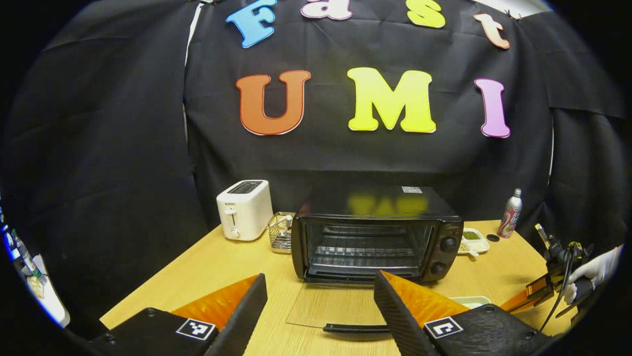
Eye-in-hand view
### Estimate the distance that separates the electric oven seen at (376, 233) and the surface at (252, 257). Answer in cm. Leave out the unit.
34.3

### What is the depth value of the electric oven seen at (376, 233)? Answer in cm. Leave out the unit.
54.3

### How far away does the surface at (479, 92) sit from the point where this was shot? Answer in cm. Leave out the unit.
61.2

